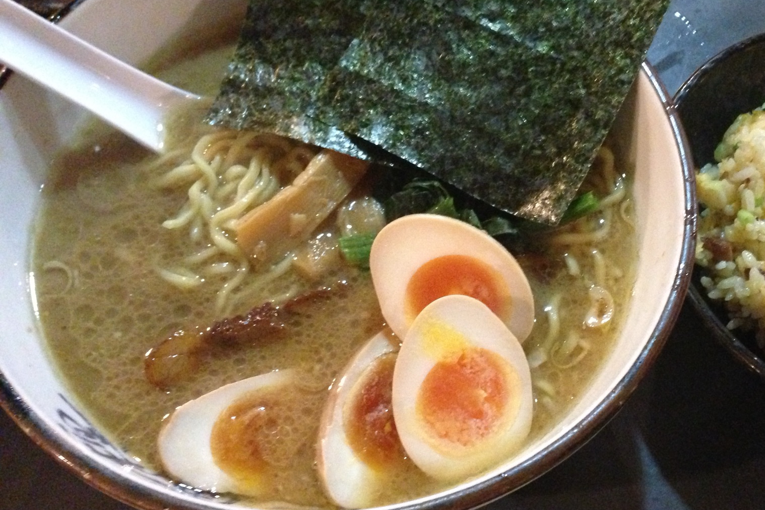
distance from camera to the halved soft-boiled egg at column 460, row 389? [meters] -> 0.269 m
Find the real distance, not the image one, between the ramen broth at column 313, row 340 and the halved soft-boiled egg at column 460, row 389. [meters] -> 0.059 m
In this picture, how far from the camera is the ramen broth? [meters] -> 0.301 m
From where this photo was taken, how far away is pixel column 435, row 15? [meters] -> 0.316 m
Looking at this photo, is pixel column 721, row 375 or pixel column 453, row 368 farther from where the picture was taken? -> Pixel column 721, row 375
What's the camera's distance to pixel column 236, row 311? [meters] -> 0.308 m
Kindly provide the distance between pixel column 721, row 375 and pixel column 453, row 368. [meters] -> 0.099 m
